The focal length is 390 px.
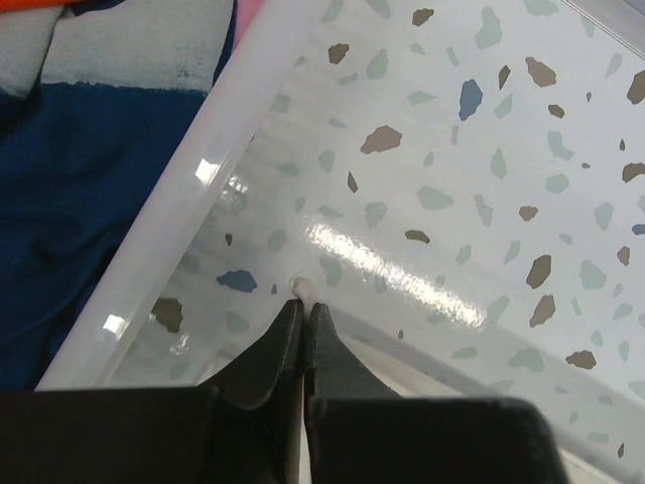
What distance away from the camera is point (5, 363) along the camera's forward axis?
0.134 metres

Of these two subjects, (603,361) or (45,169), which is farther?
(603,361)

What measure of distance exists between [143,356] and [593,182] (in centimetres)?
26.1

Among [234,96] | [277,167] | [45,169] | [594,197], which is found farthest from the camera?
[594,197]

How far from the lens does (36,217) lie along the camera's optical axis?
144mm

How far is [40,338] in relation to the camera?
0.140m

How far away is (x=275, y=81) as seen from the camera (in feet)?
0.317

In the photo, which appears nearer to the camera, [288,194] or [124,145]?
[124,145]

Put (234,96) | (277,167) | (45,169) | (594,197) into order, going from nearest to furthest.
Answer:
(234,96) < (45,169) < (277,167) < (594,197)

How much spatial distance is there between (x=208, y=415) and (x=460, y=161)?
202mm

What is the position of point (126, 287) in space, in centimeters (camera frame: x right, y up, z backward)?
(-5.0, -1.0, -9.6)

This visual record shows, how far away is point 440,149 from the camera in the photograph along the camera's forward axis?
208 millimetres

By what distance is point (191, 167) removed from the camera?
9.6cm

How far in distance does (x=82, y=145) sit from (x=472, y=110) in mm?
183

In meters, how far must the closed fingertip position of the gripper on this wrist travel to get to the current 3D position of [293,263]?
0.057

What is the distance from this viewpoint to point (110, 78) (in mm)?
140

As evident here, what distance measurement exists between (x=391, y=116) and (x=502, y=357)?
0.147m

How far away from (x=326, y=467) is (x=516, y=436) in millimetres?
16

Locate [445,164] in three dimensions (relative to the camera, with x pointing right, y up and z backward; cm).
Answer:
(6.2, 4.3, -20.9)

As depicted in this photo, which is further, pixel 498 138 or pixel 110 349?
pixel 498 138

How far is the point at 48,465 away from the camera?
30mm

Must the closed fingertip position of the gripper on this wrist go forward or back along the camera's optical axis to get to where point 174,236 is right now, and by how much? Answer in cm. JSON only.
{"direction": "back", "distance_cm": 5.2}

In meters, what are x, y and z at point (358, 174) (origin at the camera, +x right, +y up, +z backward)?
(0.015, 0.036, -0.204)

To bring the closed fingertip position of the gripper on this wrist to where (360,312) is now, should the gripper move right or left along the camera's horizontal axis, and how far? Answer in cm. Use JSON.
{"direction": "right", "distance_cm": 2.5}

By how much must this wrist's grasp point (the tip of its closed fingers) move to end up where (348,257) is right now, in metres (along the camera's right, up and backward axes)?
(0.018, 0.018, -0.058)

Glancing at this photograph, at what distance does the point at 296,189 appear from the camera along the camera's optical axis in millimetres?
200
